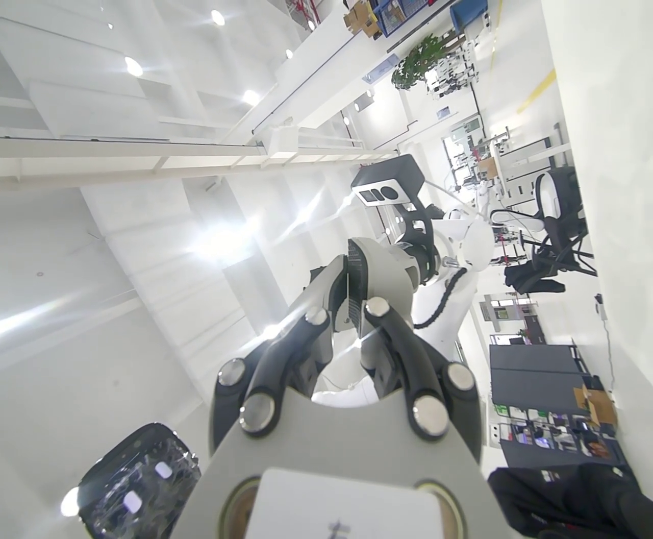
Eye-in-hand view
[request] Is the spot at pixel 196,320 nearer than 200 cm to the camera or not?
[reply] no
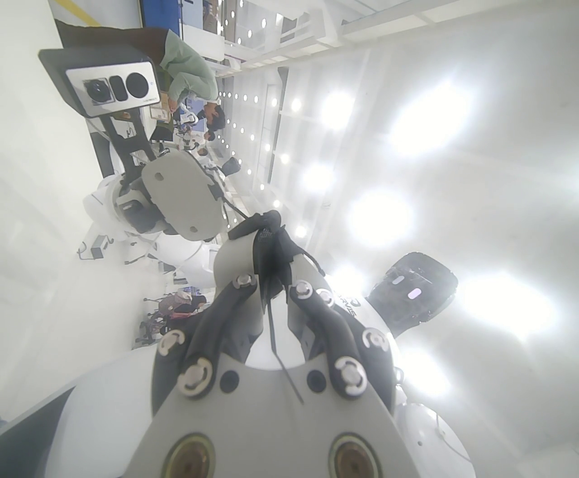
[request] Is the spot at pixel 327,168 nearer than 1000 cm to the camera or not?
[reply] yes
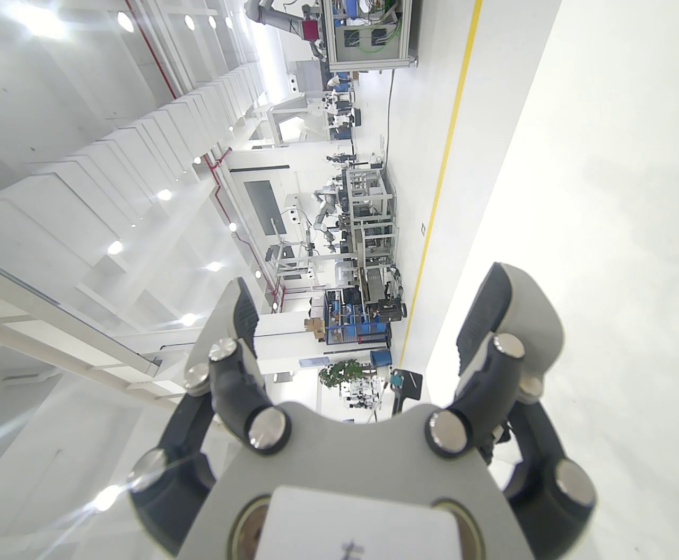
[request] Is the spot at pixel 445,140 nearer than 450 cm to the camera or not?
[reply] yes
